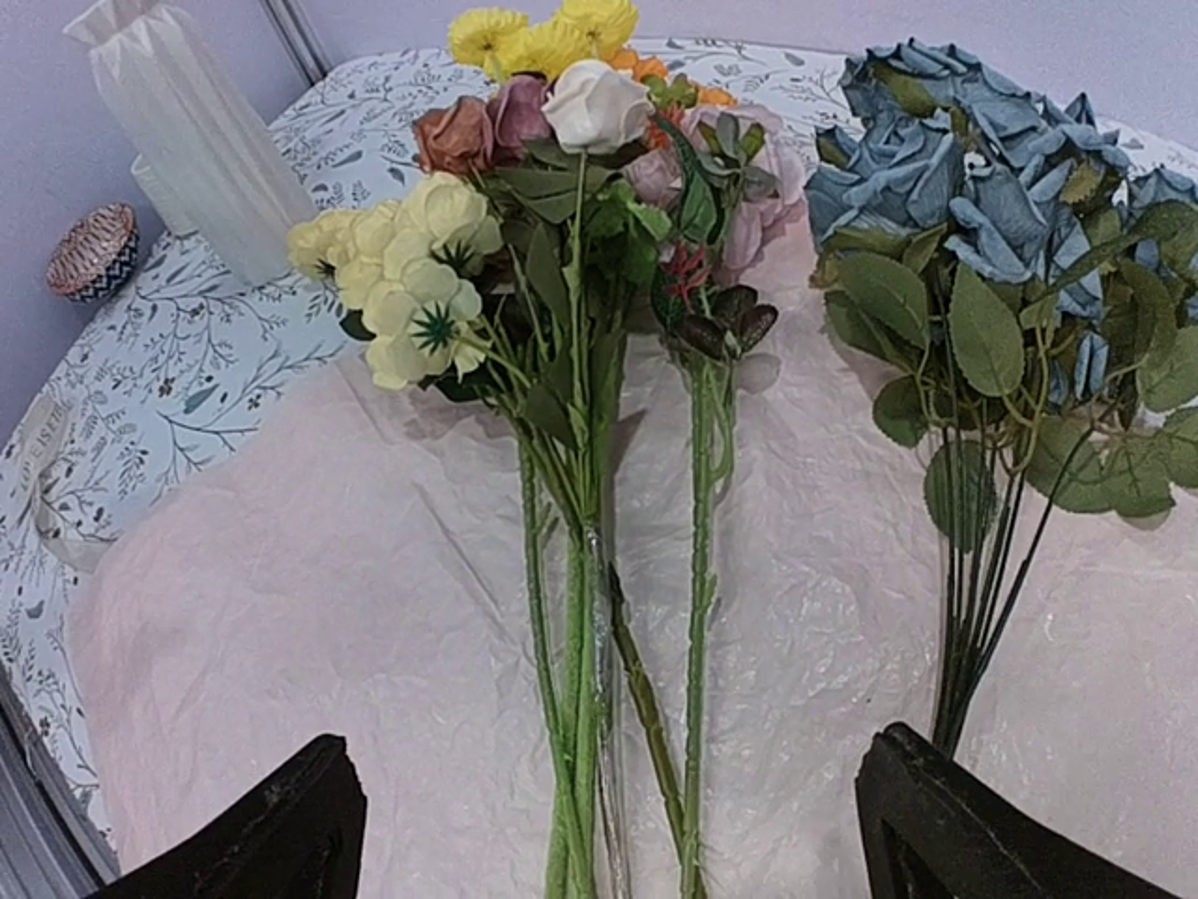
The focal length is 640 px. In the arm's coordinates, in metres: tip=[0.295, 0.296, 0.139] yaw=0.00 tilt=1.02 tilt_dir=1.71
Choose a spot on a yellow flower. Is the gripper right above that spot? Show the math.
Yellow flower: pixel (547, 47)
Where the gripper would land: (687, 787)
Gap right in the image ≈ -0.038 m
Gap up in the image ≈ 0.367 m
Image right, in the arm's axes = (cos(yaw), sin(yaw)) = (cos(0.00), sin(0.00)) = (1.000, 0.000)
Image up, in the arm's axes = (-sin(yaw), cos(yaw)) = (0.000, 1.000)
Move = gap right · image right + gap up · image up = -0.038 · (1.000, 0.000) + 0.367 · (0.000, 1.000) = (-0.038, 0.367) m
Target = tip + move = (0.295, 0.296) + (-0.038, 0.367) = (0.257, 0.663) m
Length of the move = √((-0.038)² + 0.367²) = 0.369 m
Lined up (within 0.02 m)? 0.369 ≥ 0.02, so no
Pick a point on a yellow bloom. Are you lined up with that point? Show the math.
Yellow bloom: pixel (480, 29)
Where the gripper would land: (687, 787)
Gap right in the image ≈ -0.075 m
Gap up in the image ≈ 0.380 m
Image right, in the arm's axes = (cos(yaw), sin(yaw)) = (cos(0.00), sin(0.00)) = (1.000, 0.000)
Image up, in the arm's axes = (-sin(yaw), cos(yaw)) = (0.000, 1.000)
Move = gap right · image right + gap up · image up = -0.075 · (1.000, 0.000) + 0.380 · (0.000, 1.000) = (-0.075, 0.380) m
Target = tip + move = (0.295, 0.296) + (-0.075, 0.380) = (0.220, 0.676) m
Length of the move = √((-0.075)² + 0.380²) = 0.387 m
Lined up (within 0.02 m)? 0.387 ≥ 0.02, so no
